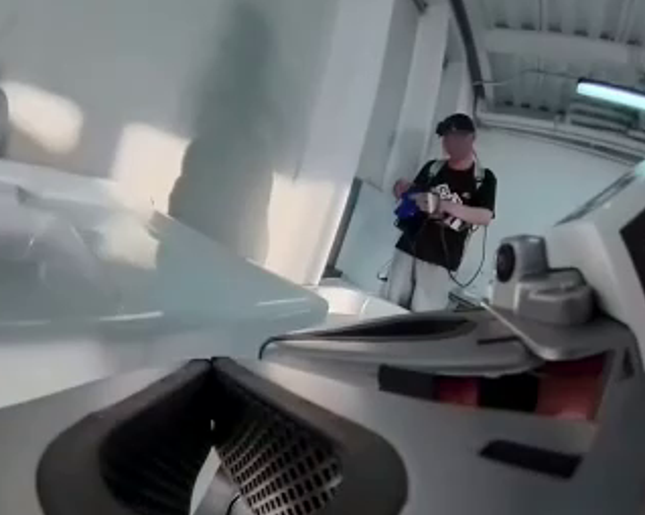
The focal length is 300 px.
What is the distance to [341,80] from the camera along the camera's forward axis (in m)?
1.132

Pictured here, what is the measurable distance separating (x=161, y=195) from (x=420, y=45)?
77.10 inches

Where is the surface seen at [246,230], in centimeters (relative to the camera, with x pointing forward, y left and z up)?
(108.3, 27.0, 9.8)

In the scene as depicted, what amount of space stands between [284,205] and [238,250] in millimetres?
280

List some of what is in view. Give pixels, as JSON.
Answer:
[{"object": "person", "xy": [441, 215]}]

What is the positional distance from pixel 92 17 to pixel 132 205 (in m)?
0.448

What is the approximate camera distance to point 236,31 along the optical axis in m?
0.739

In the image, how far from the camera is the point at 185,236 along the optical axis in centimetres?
44.2

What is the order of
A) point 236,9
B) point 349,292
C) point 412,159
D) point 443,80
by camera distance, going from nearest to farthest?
point 236,9 → point 349,292 → point 412,159 → point 443,80

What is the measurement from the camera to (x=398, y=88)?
177.0 cm

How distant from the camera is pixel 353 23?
3.590 ft

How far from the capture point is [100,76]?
1.556ft

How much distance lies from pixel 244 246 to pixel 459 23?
2.390 metres

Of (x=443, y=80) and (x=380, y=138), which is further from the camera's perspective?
(x=443, y=80)

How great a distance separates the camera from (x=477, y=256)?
3337mm

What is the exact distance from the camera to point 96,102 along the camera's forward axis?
490 millimetres

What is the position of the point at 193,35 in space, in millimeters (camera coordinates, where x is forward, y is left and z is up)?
(632, 301, 594)
